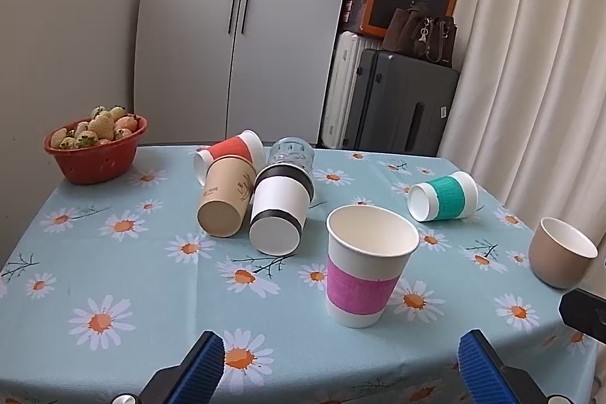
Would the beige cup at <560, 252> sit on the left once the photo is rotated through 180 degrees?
Yes
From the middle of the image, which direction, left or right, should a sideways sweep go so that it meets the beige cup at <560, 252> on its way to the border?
Right
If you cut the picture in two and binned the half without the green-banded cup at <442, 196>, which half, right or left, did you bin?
Left
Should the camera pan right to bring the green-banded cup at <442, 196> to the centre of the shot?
Yes
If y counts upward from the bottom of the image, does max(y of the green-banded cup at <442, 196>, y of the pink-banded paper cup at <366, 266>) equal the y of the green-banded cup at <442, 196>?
Yes
